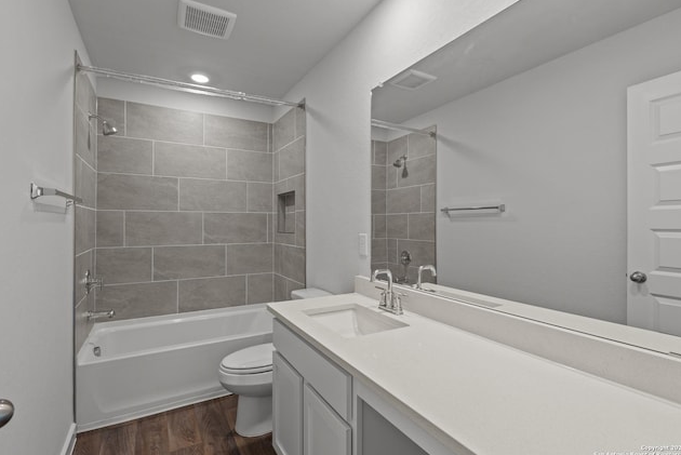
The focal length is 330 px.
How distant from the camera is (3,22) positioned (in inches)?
42.1

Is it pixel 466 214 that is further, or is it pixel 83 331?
pixel 83 331

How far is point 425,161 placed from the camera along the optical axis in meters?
1.57

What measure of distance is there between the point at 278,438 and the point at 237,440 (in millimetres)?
470

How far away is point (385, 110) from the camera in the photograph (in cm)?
178

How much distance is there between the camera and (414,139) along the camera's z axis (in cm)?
162

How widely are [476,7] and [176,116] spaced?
2.63m

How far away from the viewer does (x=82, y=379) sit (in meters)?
2.06

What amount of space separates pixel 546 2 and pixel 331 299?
1.55 meters

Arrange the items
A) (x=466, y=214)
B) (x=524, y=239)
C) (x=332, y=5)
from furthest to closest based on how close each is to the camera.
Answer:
(x=332, y=5) > (x=466, y=214) > (x=524, y=239)

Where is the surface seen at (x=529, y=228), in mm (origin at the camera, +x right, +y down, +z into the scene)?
(634, 3, 1121)

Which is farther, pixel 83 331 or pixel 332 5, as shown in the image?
pixel 83 331

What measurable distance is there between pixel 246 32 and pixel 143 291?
225cm

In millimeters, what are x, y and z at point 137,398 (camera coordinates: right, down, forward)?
(-1356, 1142, 2233)

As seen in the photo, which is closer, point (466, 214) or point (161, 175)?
point (466, 214)

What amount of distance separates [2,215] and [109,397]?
1623mm

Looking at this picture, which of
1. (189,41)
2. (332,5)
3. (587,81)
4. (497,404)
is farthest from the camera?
(189,41)

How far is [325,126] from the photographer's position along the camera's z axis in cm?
242

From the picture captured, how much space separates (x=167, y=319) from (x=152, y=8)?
2.36 meters

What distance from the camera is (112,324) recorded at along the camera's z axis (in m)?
2.74

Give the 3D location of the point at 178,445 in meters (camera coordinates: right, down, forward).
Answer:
(-0.93, 1.26, 1.93)

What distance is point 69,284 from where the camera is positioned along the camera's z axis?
75.7 inches

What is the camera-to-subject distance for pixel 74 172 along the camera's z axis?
1.98 meters
